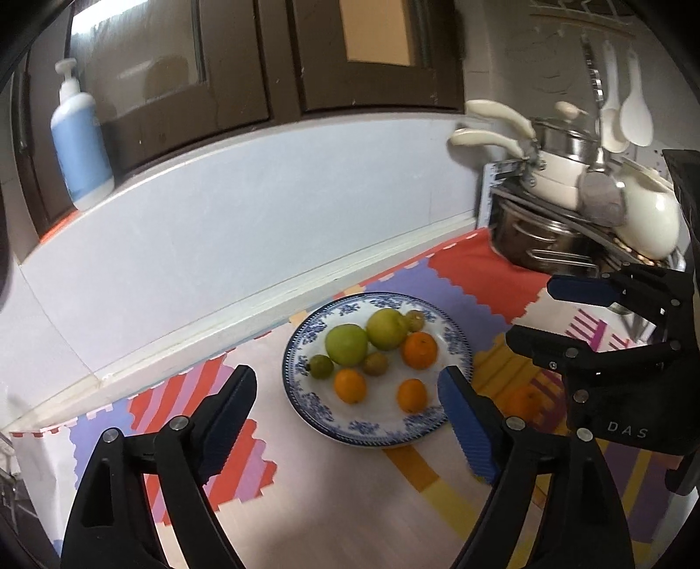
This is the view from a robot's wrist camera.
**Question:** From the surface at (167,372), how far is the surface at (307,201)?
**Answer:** 29.3 cm or so.

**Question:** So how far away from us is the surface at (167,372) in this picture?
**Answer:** Around 29.6 cm.

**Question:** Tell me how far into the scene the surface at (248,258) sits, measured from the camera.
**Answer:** Estimated at 30.6 cm.

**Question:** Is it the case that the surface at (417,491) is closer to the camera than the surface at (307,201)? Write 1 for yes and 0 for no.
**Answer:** 1

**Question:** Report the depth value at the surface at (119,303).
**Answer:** Looks like 23.3 cm.

